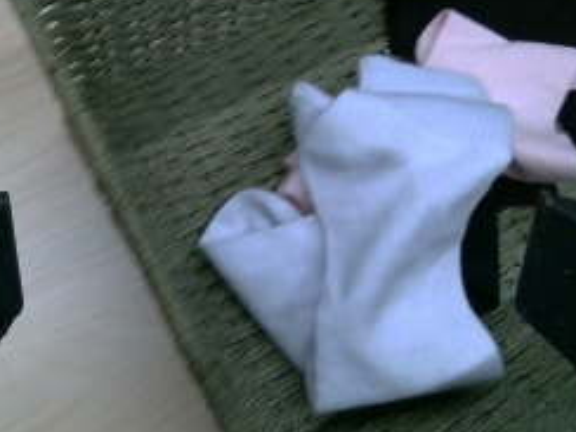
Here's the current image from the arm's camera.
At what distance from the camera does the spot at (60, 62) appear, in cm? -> 15.9 centimetres.
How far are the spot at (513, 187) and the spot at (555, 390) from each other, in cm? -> 10.1 centimetres.
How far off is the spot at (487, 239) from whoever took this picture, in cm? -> 26.9 centimetres.
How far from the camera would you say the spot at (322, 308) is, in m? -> 0.230 metres.
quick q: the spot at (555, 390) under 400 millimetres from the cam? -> Yep.
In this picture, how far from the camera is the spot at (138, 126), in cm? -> 28.0 centimetres.
